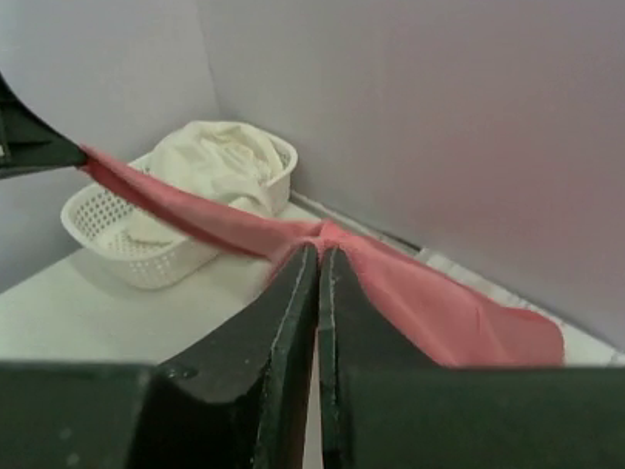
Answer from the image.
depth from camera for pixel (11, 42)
836 millimeters

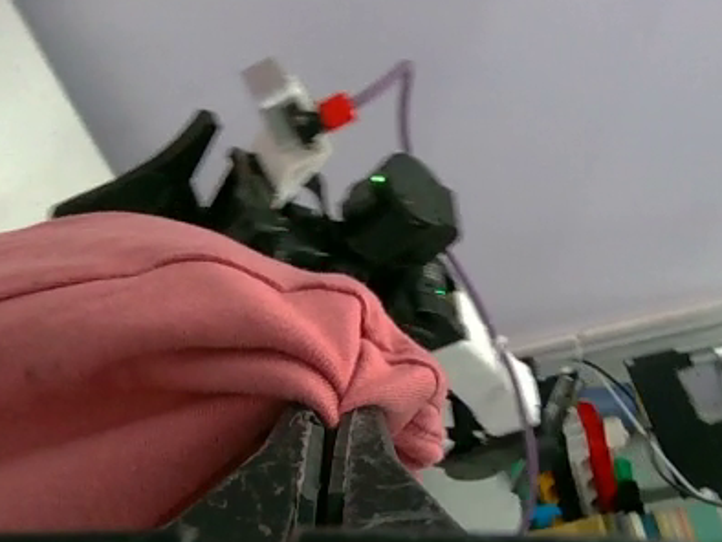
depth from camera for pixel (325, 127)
430 millimeters

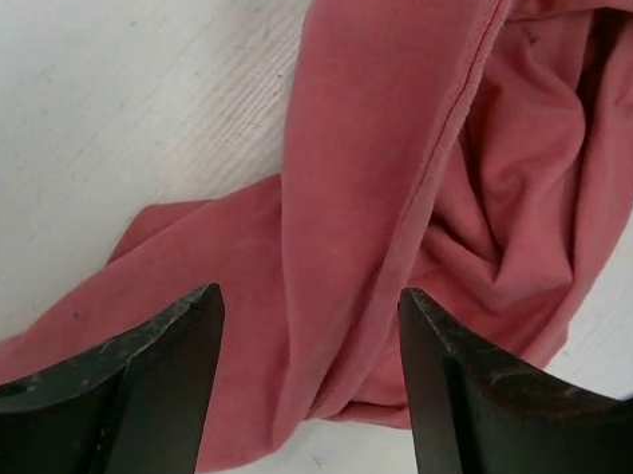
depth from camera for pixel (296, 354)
209 millimeters

